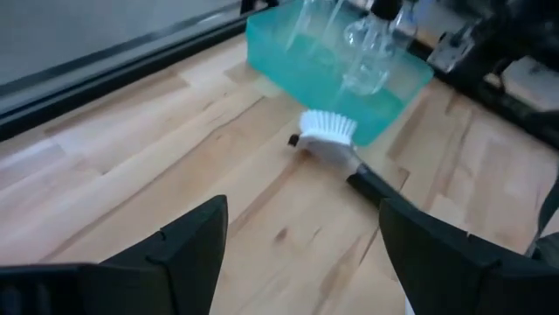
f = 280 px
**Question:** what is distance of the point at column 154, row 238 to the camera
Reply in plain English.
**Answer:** Seen from the camera, the point at column 154, row 238 lies at a depth of 70 mm.

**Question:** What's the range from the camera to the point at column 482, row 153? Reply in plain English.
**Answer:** Along the camera's viewing axis, the point at column 482, row 153 is 474 mm out.

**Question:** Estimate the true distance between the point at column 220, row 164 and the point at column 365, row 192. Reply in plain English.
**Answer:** The 3D distance between the point at column 220, row 164 and the point at column 365, row 192 comes to 187 mm.

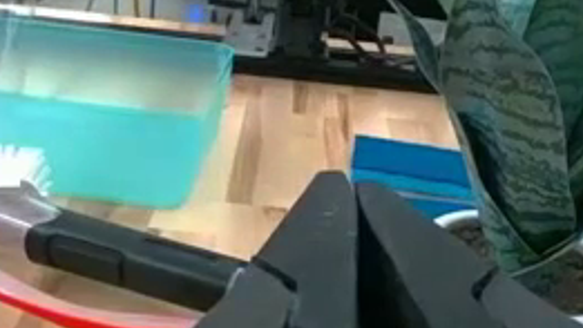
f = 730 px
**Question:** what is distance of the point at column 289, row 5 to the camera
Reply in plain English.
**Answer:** Seen from the camera, the point at column 289, row 5 lies at a depth of 756 mm.

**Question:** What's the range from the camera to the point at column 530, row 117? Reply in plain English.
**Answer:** Along the camera's viewing axis, the point at column 530, row 117 is 286 mm out.

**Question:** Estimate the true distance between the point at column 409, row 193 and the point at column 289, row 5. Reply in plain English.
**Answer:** The 3D distance between the point at column 409, row 193 and the point at column 289, row 5 comes to 305 mm.

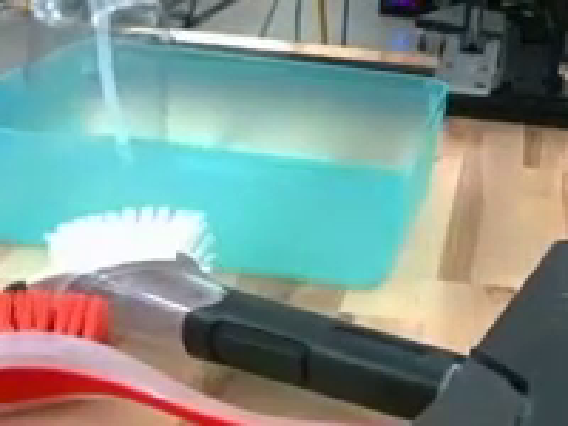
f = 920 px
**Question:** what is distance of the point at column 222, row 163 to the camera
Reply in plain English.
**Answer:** Seen from the camera, the point at column 222, row 163 lies at a depth of 481 mm.

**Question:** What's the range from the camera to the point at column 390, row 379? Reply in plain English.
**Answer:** Along the camera's viewing axis, the point at column 390, row 379 is 372 mm out.

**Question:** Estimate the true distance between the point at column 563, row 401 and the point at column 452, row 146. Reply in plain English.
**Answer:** The 3D distance between the point at column 563, row 401 and the point at column 452, row 146 comes to 631 mm.

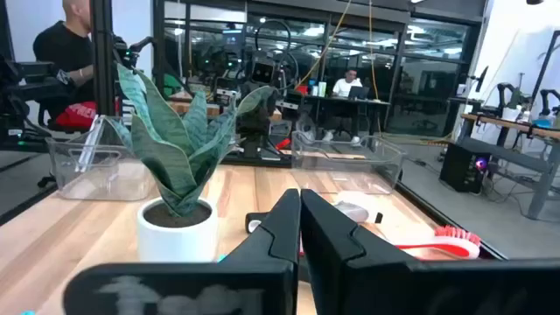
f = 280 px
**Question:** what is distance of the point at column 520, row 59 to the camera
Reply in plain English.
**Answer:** Seen from the camera, the point at column 520, row 59 lies at a depth of 4233 mm.

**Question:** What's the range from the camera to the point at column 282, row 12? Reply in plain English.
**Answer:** Along the camera's viewing axis, the point at column 282, row 12 is 4448 mm out.

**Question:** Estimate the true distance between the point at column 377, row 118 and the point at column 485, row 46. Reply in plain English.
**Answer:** The 3D distance between the point at column 377, row 118 and the point at column 485, row 46 comes to 2036 mm.

